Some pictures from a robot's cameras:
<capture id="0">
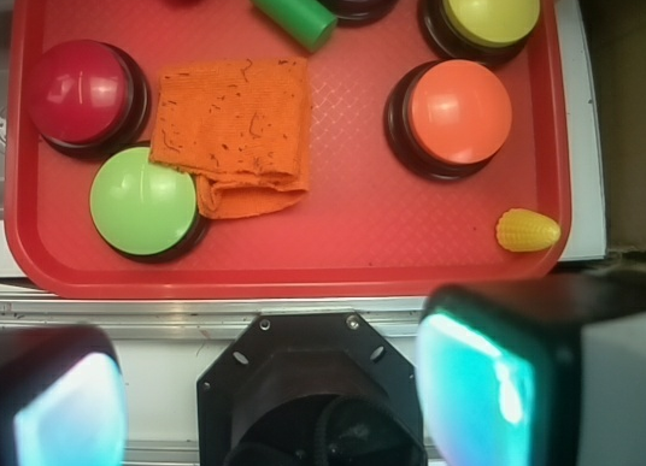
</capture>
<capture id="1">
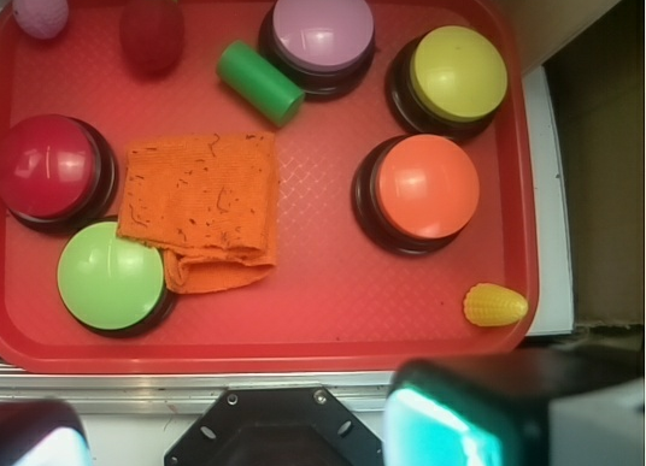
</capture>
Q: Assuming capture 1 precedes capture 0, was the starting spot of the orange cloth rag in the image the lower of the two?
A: Yes
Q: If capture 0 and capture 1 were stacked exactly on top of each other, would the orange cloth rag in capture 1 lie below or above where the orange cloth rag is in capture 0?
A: Below
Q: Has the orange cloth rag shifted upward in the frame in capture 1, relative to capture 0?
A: No
